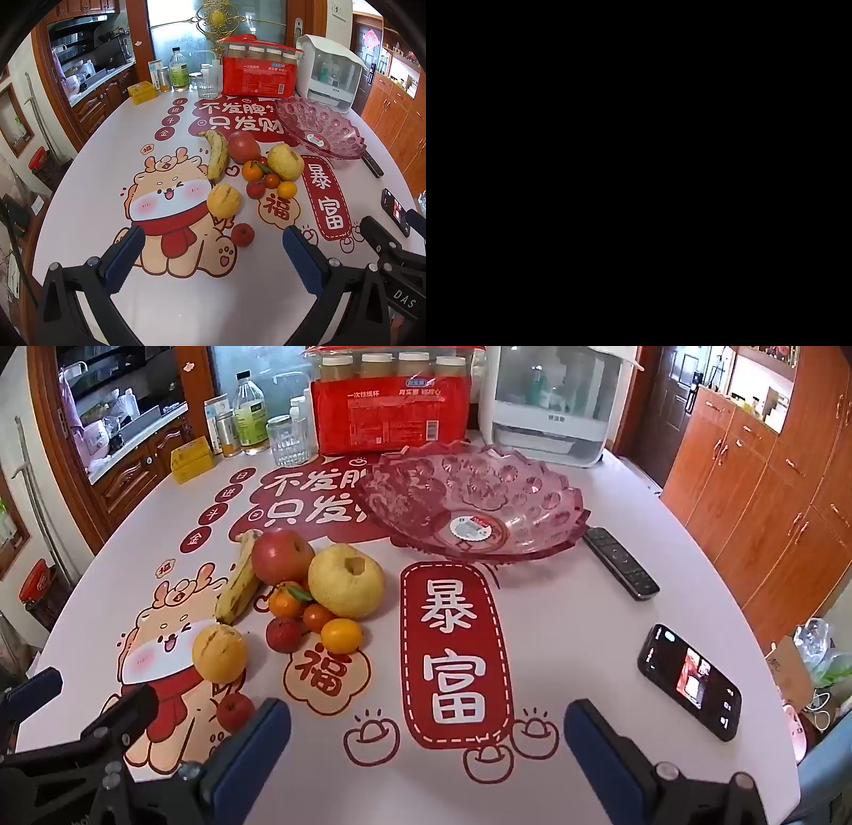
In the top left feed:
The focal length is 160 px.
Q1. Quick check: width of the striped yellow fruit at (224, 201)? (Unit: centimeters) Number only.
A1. 4.9

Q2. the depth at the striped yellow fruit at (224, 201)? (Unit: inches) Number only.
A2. 8.9

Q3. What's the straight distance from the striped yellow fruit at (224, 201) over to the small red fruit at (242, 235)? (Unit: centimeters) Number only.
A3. 5.4

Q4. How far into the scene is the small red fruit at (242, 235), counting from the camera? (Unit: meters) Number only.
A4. 0.216

